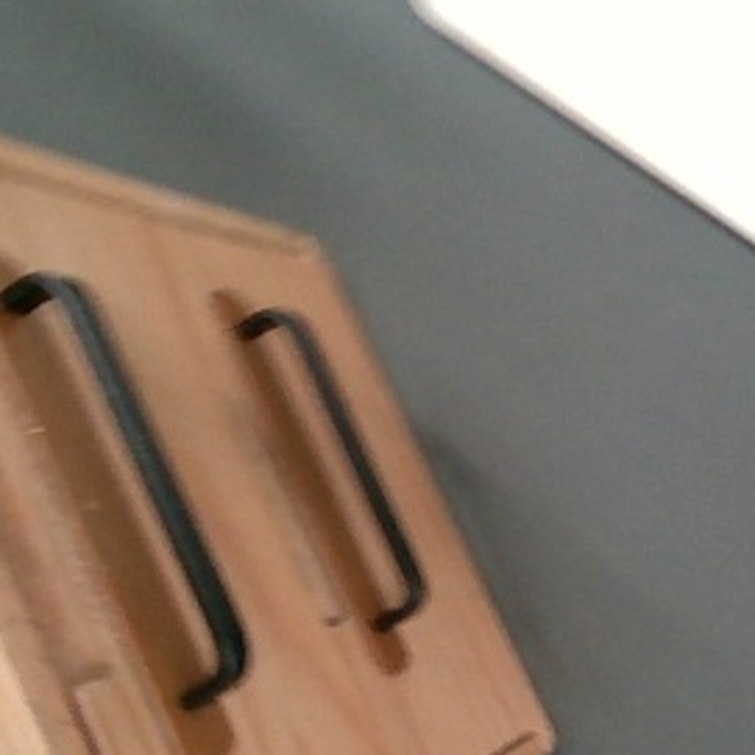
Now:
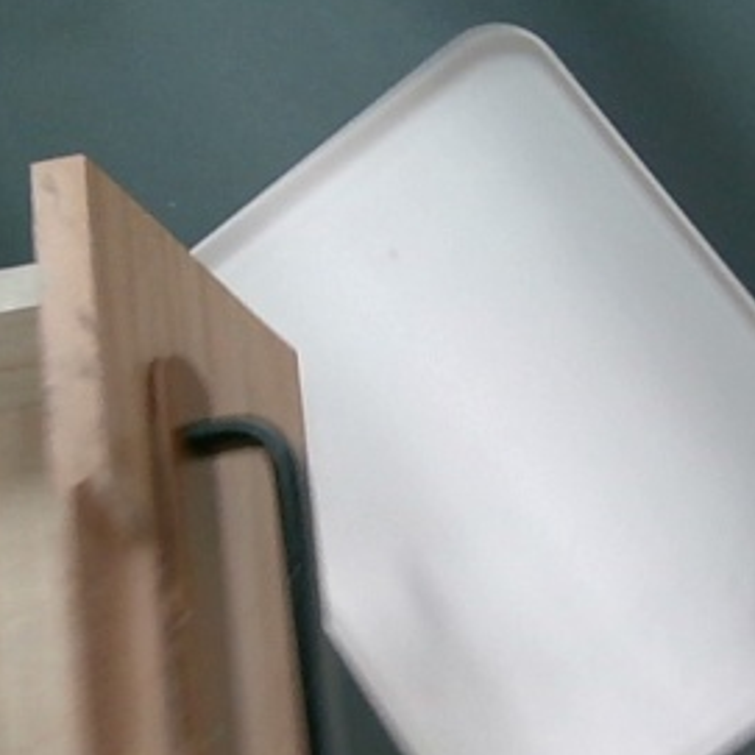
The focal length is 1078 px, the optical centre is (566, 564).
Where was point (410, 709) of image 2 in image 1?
out of view
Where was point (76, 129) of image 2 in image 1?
out of view
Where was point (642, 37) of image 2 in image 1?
out of view
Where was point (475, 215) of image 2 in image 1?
out of view
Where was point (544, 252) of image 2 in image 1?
out of view
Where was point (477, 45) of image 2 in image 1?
out of view
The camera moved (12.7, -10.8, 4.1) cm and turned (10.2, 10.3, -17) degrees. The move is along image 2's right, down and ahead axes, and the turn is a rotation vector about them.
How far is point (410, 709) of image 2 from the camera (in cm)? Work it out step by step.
Match in image 1: out of view, so can't triangulate
Depth ≈ 55.0 cm
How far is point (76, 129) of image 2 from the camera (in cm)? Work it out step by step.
Match in image 1: out of view, so can't triangulate
Depth ≈ 62.4 cm
